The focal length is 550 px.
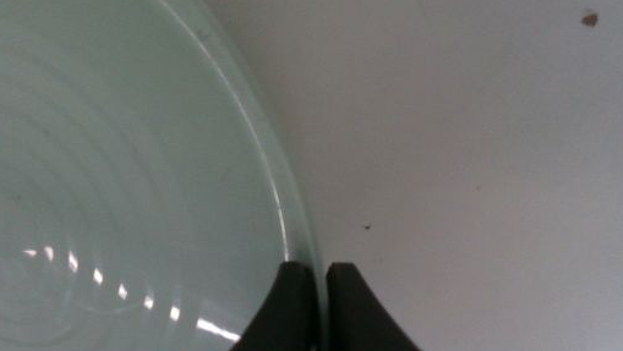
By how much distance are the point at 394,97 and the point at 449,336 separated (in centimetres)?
6.8

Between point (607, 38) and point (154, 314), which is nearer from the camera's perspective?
point (607, 38)

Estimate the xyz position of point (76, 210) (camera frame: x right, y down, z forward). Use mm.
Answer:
(-61, 9, 142)

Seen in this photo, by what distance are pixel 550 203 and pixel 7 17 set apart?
0.448ft

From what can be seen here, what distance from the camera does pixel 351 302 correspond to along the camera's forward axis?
0.322 feet

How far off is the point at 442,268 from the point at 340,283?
50 mm

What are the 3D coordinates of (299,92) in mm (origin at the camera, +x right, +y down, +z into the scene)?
(-3, -20, 134)

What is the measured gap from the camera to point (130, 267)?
14.5cm

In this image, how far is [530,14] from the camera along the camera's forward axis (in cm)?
12.3

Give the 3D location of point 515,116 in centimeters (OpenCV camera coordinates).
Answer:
(4.7, -1.4, 13.1)

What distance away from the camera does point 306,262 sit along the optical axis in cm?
13.8

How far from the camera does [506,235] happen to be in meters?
0.14

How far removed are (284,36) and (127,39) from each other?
0.119ft

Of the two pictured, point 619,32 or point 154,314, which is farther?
point 154,314

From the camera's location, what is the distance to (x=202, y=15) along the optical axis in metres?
0.12

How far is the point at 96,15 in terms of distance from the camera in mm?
124

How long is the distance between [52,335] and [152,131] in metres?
0.07

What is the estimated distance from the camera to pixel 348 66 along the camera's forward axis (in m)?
0.13

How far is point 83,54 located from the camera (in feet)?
0.42

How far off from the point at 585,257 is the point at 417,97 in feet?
0.19

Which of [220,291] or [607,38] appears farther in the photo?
[220,291]
